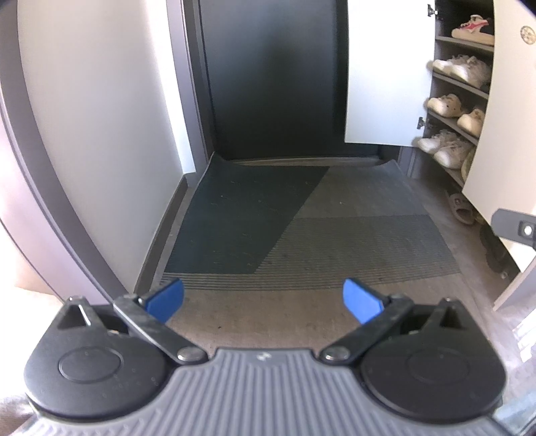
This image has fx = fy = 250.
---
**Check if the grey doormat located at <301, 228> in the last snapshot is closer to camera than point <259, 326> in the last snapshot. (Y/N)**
N

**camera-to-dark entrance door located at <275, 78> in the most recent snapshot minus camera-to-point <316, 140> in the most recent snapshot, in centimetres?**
About -19.6 centimeters.

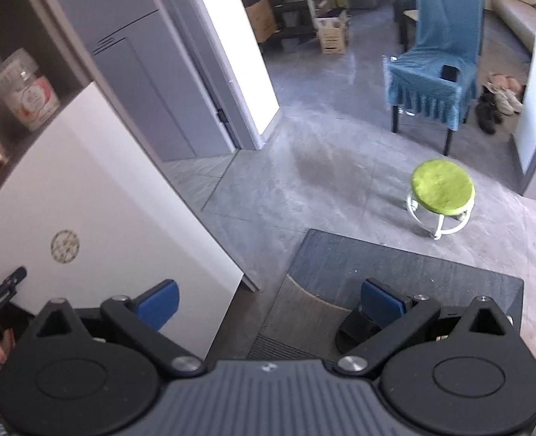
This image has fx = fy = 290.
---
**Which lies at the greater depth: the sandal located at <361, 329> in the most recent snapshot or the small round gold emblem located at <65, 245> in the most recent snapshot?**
Farther: the sandal

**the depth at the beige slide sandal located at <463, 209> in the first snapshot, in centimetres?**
It's 88.4 centimeters away.

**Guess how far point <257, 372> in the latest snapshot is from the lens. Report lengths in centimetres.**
It's roughly 5.8 centimeters from the lens.

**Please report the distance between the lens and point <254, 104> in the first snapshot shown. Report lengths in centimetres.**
Somewhere near 108.0 centimeters.

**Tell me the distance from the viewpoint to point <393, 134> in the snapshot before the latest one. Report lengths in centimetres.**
Estimated at 97.1 centimeters.

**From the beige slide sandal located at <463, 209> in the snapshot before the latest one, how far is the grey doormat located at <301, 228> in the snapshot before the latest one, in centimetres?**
It comes to 79.6 centimeters.

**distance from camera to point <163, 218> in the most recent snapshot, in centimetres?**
About 68.9 centimeters.

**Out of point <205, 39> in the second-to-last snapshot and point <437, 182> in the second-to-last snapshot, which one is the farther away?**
I think point <437, 182> in the second-to-last snapshot.

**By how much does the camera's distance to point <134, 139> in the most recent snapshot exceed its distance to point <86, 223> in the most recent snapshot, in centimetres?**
Close to 9.4 centimeters.

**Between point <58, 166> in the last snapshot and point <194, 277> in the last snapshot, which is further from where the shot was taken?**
Point <194, 277> in the last snapshot sits farther back.

